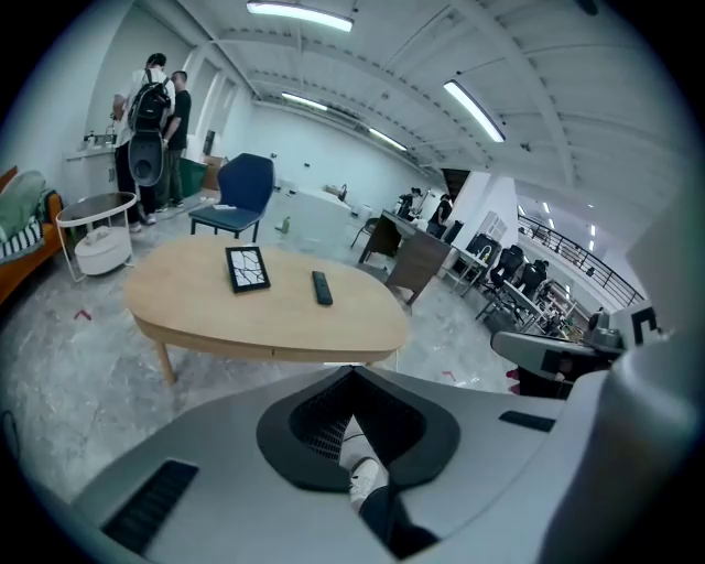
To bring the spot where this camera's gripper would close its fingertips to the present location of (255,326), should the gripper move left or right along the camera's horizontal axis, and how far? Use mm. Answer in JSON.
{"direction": "left", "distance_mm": 242}

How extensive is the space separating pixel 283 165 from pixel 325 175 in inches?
52.53

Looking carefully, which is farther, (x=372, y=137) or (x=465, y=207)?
(x=372, y=137)

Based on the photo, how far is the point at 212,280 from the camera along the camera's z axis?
0.40 meters

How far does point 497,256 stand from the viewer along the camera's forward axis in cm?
281.4

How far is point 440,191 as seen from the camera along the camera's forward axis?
16.117 feet

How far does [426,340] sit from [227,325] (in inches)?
57.80

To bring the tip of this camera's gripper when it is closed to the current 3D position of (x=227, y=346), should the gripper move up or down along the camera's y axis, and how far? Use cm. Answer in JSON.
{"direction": "down", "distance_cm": 11.1}

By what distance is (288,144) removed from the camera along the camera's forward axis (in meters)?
3.87

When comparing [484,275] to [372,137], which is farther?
[372,137]

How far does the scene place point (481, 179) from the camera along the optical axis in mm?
2939

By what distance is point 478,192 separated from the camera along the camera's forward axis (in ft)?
9.99

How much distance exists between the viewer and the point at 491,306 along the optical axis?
2.43 metres

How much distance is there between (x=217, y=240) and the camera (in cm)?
55.7

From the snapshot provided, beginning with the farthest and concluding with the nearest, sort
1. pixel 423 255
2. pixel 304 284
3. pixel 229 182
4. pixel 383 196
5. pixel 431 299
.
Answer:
pixel 383 196 → pixel 431 299 → pixel 423 255 → pixel 229 182 → pixel 304 284

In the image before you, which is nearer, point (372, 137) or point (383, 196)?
point (372, 137)

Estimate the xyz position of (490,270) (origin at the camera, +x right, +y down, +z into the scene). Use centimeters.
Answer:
(288.6, -25.3, 286.3)

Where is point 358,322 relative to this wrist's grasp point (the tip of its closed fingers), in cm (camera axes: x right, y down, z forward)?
(1.2, 7.5, 41.6)

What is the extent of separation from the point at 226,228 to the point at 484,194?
13.814 feet

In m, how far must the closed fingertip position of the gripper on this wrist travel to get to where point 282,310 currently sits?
0.39

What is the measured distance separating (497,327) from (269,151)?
6.90 meters

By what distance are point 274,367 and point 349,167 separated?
5.59 meters

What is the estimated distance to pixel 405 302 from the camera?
1.80 metres

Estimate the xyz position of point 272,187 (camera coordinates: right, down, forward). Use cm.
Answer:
(-56.4, -67.2, 101.2)

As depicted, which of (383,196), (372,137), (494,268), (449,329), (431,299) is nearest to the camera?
(449,329)

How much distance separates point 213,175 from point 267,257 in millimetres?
3547

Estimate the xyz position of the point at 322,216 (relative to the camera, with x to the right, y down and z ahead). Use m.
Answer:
(-0.403, -0.884, 2.103)
